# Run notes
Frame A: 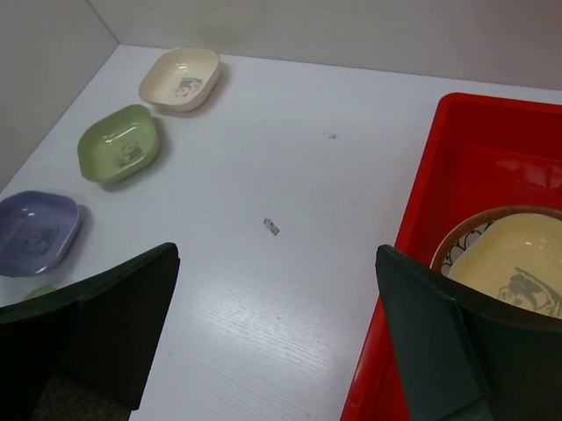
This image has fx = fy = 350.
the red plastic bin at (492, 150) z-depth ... 44.2 cm.
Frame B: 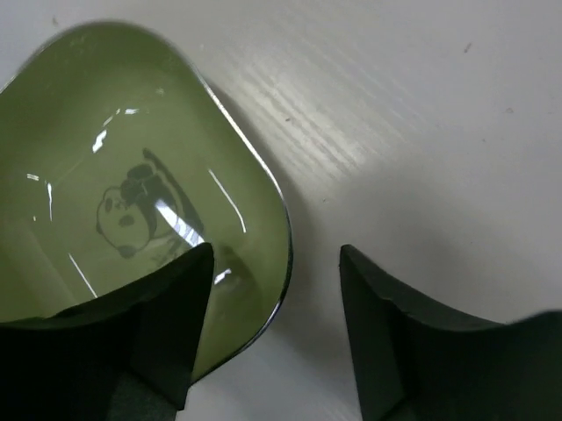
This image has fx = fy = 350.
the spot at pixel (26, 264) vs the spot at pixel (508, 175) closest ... The spot at pixel (508, 175).
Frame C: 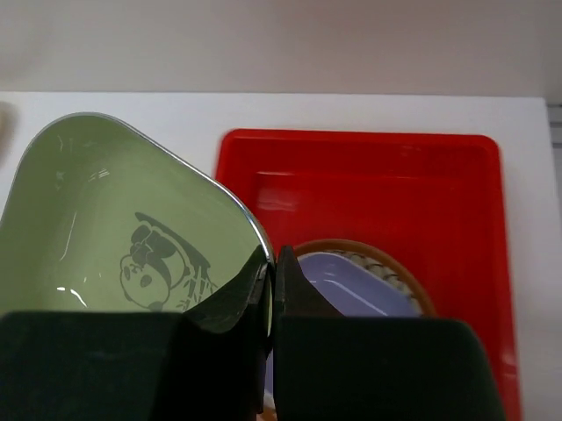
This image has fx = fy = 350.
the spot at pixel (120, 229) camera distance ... 18.7 cm.
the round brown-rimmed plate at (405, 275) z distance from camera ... 35.2 cm.
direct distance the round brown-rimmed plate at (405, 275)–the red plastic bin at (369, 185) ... 12.1 cm.
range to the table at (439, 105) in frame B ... 14.0 cm.
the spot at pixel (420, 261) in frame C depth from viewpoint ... 38.6 cm.
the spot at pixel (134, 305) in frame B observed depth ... 8.0 cm.
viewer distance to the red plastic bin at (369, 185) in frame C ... 42.1 cm.
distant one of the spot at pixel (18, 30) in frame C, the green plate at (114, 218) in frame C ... The spot at pixel (18, 30) in frame C.
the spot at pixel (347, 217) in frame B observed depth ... 14.9 cm.
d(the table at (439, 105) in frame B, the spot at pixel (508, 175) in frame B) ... 3.9 cm.
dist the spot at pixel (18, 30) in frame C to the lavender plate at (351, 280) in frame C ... 49.9 cm.
